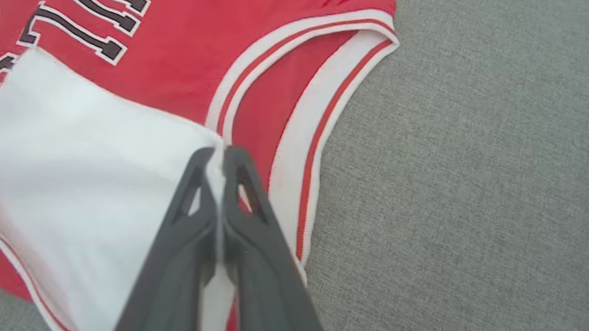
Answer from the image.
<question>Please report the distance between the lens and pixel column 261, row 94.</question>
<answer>About 21.5 centimetres</answer>
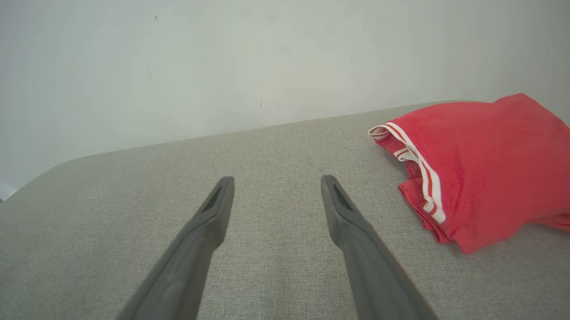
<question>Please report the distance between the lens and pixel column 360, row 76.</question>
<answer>About 52.2 centimetres</answer>
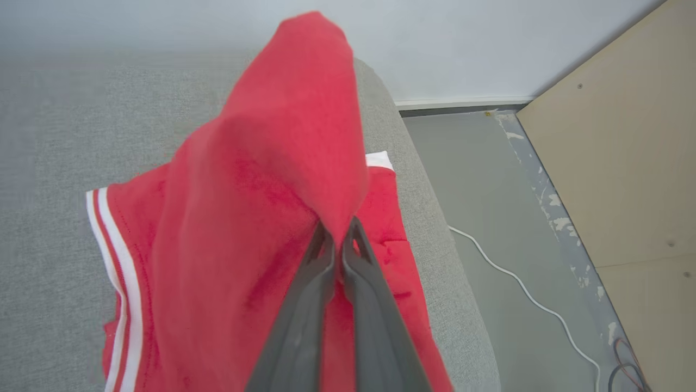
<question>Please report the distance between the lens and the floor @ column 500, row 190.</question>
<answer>About 88.2 centimetres</answer>
